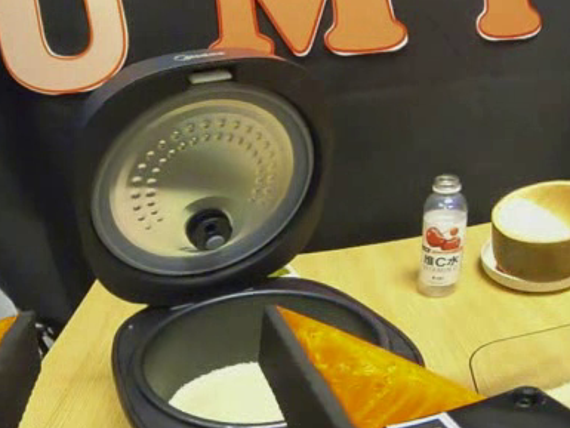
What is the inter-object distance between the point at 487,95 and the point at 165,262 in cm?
71.1

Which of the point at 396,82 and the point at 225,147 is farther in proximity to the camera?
the point at 396,82

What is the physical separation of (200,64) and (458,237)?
48.1cm

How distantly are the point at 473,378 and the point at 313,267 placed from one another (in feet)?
1.330

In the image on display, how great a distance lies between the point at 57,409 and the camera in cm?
46.6

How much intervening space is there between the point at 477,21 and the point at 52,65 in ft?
2.666

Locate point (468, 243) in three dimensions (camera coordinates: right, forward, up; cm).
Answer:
(34.6, 84.2, -7.5)

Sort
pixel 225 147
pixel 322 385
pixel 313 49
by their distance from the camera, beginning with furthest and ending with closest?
pixel 313 49 → pixel 225 147 → pixel 322 385

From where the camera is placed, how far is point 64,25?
2.361ft

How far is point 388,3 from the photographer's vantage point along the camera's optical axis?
74.9 cm

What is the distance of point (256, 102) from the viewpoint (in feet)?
1.197

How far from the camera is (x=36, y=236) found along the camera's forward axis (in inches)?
38.60

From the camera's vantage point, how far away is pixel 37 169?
90.3 centimetres

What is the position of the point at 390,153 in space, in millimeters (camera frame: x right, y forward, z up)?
(200, 869, 119)

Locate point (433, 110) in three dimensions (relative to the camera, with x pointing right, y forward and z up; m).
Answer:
(0.285, 0.840, 0.200)

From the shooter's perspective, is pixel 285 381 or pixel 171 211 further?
pixel 171 211

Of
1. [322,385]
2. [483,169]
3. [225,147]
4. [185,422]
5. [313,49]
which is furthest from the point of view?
[483,169]

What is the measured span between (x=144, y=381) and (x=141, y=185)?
0.598 ft

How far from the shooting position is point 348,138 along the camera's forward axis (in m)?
0.849

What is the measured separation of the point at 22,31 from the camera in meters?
0.717

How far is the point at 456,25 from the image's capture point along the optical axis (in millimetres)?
777

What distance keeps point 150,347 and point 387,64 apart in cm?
66.0
